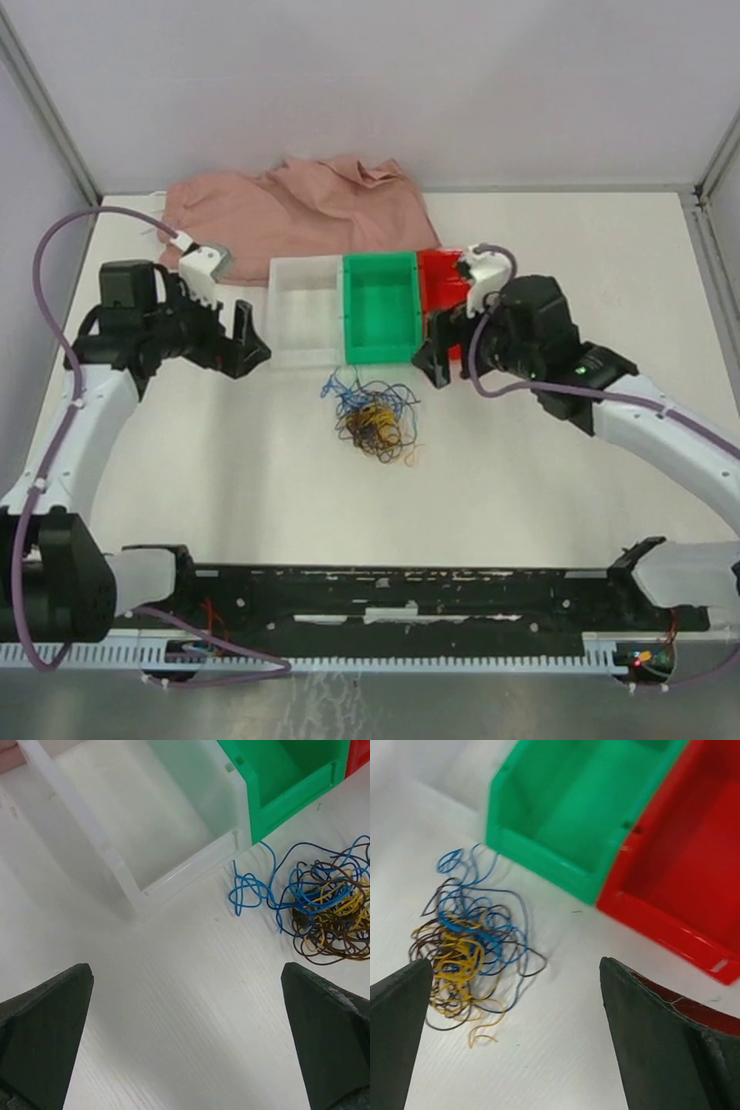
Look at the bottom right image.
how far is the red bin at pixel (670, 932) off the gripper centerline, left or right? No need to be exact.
Right by 12 centimeters.
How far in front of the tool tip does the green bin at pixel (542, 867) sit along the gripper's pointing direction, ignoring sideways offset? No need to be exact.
About 15 centimeters.
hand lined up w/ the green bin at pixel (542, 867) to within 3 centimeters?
Nope.
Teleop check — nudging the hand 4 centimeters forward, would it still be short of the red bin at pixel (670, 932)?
Yep.
